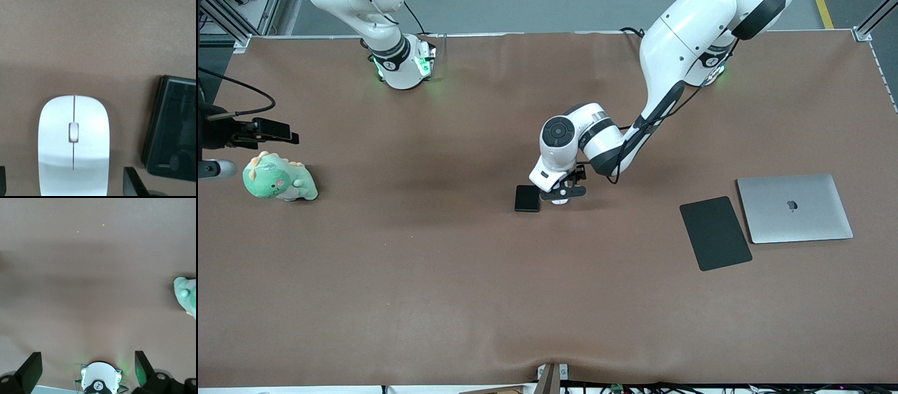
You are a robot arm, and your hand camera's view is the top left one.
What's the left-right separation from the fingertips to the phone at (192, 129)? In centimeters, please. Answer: Laterally, the phone at (192, 129) lies away from the gripper tips by 10.2 centimeters right.
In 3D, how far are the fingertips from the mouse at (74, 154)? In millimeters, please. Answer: The distance separating the mouse at (74, 154) from the fingertips is 26 millimeters.
